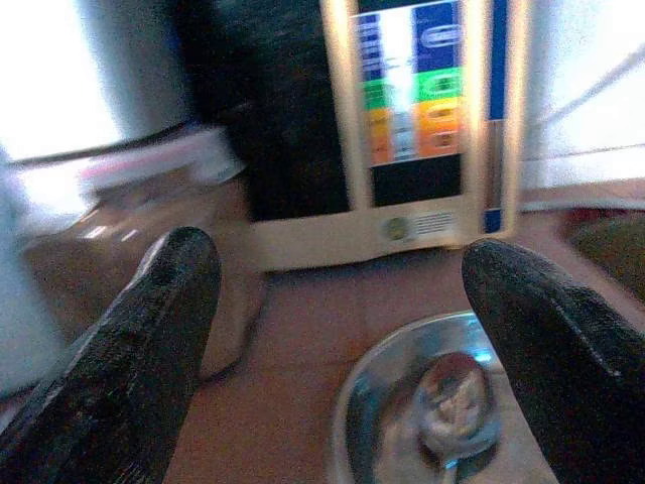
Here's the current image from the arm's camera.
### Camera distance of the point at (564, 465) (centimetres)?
6.8

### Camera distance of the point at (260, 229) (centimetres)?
31.3

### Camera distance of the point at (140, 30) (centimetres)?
22.7

